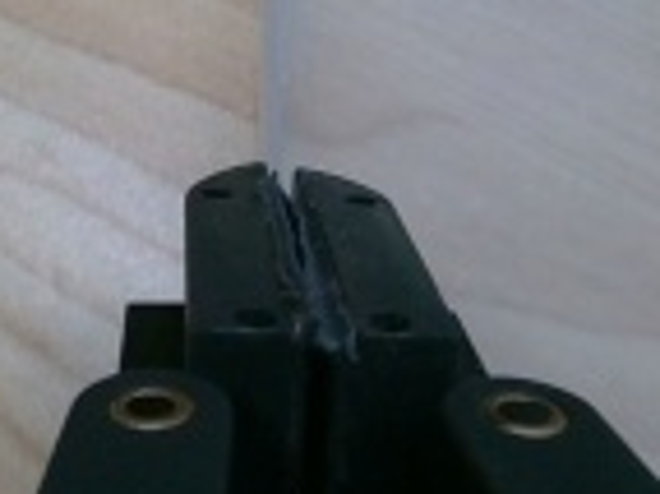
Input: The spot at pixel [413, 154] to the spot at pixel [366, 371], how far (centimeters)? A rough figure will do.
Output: 6cm
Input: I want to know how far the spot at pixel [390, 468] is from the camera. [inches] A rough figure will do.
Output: 3in
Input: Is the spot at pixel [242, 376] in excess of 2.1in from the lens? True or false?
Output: true
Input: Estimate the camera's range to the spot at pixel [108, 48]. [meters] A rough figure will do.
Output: 0.14m
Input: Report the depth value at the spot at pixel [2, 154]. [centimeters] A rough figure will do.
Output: 13cm
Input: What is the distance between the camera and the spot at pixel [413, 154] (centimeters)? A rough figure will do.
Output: 13cm
